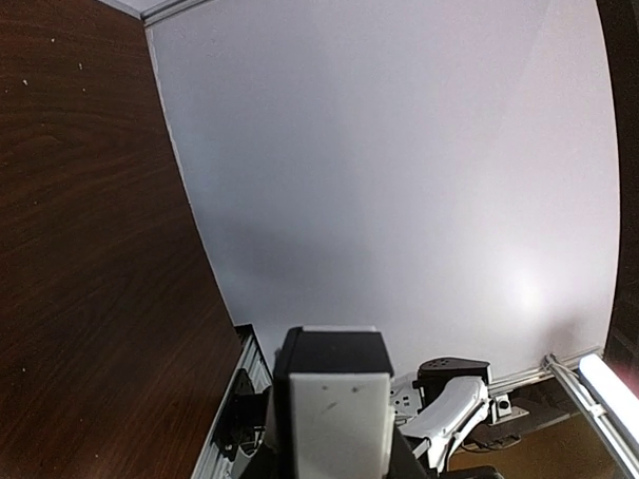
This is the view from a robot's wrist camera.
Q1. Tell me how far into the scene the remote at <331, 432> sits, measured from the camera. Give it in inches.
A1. 2.4 in.

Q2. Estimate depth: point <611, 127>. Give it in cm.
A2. 59.7 cm.

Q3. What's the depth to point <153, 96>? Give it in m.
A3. 0.563 m.

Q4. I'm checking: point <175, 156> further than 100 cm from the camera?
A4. No.

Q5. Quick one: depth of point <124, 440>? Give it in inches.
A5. 12.4 in.

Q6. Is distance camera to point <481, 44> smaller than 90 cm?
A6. Yes.

